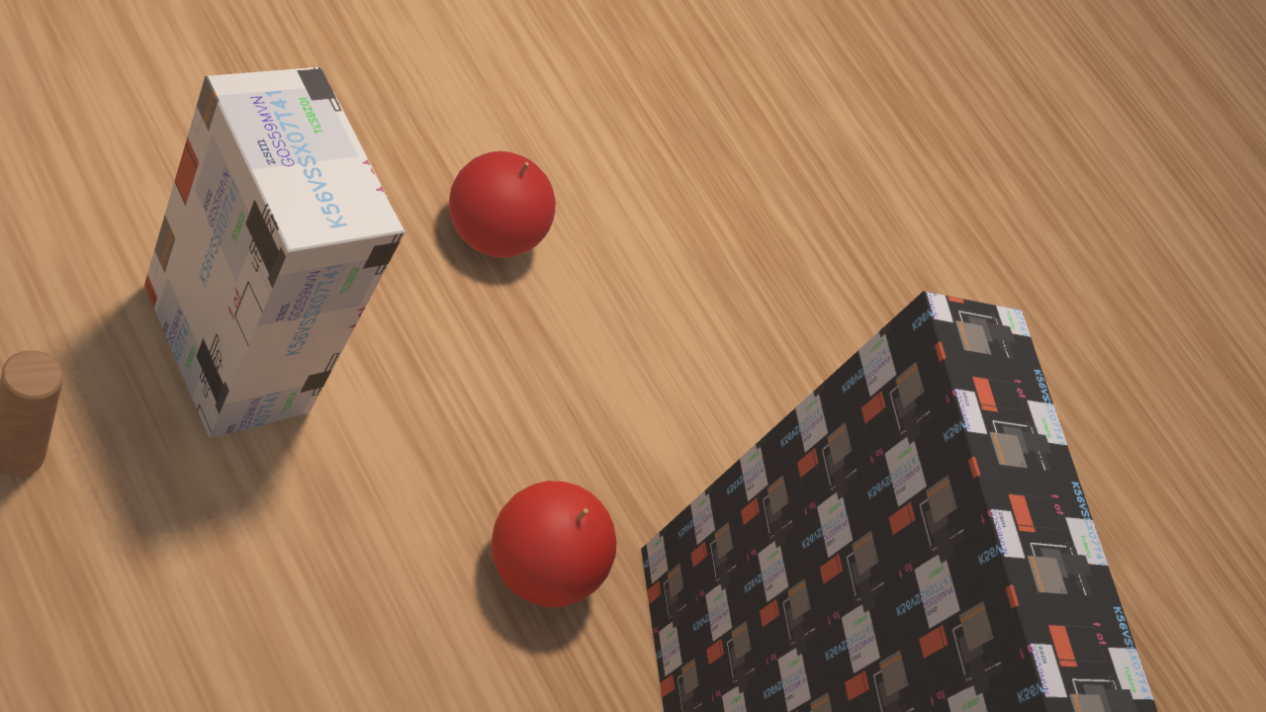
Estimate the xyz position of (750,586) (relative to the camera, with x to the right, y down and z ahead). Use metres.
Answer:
(0.058, 0.114, 0.642)

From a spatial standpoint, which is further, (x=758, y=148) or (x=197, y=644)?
(x=758, y=148)

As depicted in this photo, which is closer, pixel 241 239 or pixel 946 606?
pixel 946 606

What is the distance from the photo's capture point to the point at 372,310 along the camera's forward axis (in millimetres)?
756

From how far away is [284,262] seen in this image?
1.805ft

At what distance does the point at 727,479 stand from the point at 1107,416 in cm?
46.9

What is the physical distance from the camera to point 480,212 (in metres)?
0.774

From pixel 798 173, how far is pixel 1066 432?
0.283 m

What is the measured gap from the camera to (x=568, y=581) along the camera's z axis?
663mm

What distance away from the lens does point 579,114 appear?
925 mm

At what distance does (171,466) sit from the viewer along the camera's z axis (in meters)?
0.651

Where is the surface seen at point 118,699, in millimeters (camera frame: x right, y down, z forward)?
(-231, 154, 582)

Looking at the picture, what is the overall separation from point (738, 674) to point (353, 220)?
0.944 feet

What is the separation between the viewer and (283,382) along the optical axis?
65.2cm

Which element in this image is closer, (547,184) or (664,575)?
(664,575)

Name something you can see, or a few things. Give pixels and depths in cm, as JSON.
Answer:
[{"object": "box", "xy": [267, 246], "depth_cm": 56.0}]

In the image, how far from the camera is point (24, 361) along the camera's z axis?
0.564 meters

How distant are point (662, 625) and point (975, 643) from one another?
0.828ft
